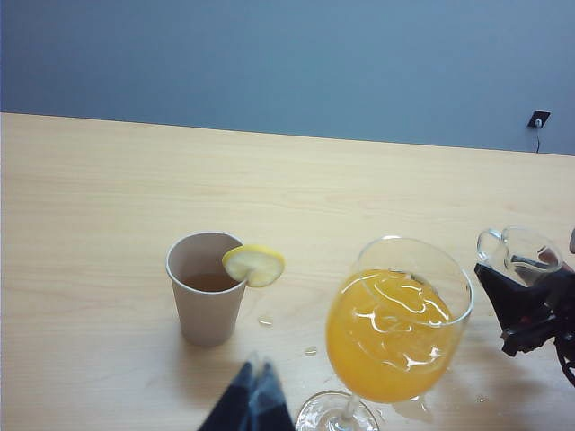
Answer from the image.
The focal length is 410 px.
**Question:** gripper has to go left to reach the orange juice? Yes or no?
**Answer:** No.

**Question:** How far forward along the gripper's axis does the orange juice sit relative to the gripper's fingertips?
**Answer:** 11.0 cm.

